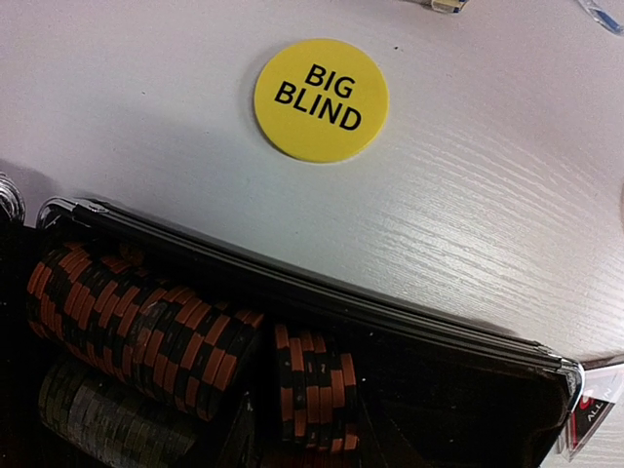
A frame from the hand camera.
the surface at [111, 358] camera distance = 3.1 inches
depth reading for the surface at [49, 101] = 5.0 inches
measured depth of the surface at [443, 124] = 4.6 inches
